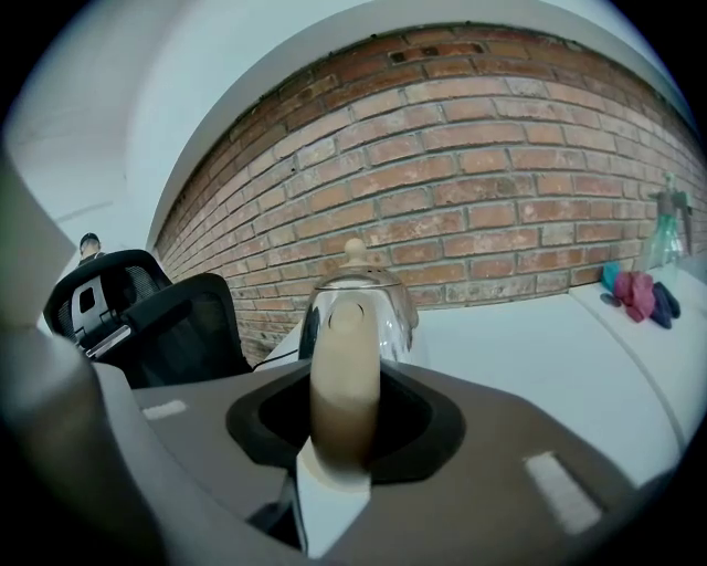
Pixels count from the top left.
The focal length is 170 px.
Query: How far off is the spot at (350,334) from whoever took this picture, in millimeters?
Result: 94 millimeters
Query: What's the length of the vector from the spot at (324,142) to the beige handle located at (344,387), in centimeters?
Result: 47.4 centimeters
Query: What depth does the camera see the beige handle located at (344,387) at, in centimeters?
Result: 7.7 centimeters
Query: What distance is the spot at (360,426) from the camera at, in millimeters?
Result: 71 millimeters
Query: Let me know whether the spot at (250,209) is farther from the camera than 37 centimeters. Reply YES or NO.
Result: YES
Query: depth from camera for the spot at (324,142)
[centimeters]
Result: 34.4 centimeters
